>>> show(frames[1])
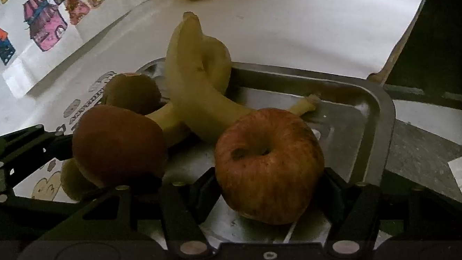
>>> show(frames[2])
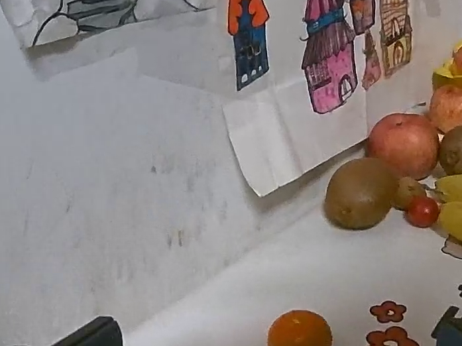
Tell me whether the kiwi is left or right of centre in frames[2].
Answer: right
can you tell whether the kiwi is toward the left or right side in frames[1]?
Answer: left
